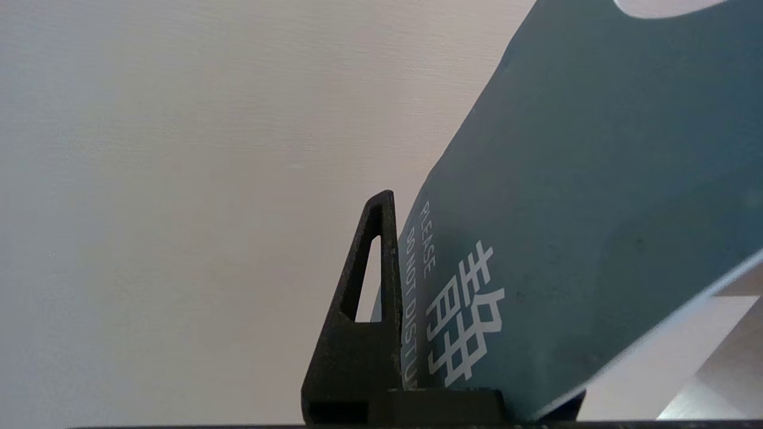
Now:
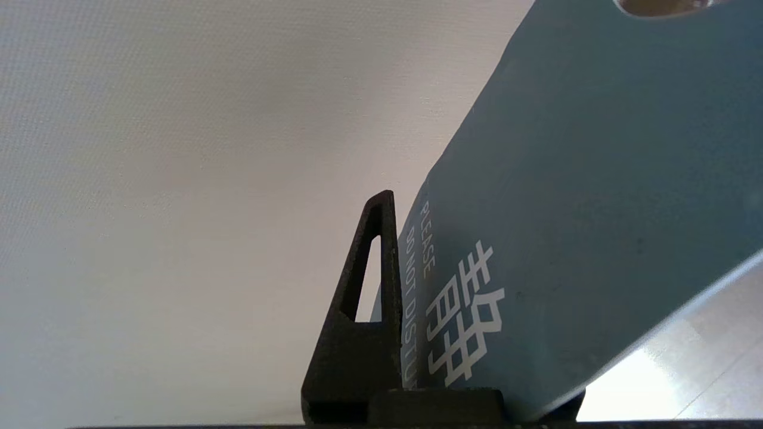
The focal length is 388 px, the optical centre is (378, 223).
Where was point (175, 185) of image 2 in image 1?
hidden
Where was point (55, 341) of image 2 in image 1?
out of view
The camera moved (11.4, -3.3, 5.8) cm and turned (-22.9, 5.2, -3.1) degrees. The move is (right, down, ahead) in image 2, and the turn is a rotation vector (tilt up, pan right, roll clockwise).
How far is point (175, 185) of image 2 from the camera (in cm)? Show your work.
Match in image 1: hidden, so can't triangulate
Estimated depth ≈ 20.6 cm
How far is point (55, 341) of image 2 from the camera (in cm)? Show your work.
Match in image 1: out of view, so can't triangulate
Estimated depth ≈ 33.7 cm
